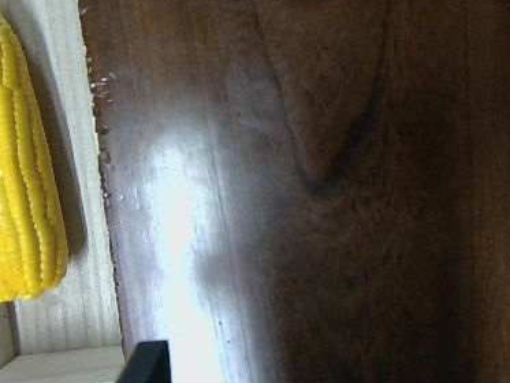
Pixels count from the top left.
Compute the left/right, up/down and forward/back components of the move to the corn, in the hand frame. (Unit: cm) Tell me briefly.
Travel 20.4cm left, 0.8cm up and 22.9cm forward.

